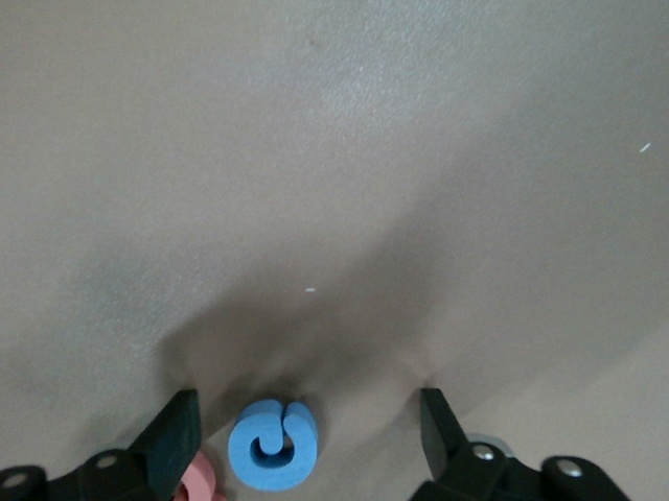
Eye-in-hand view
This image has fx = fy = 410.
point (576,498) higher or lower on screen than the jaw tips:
Lower.
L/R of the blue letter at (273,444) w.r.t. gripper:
Left.
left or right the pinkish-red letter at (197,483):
Left.
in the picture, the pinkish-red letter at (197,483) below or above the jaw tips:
Below.
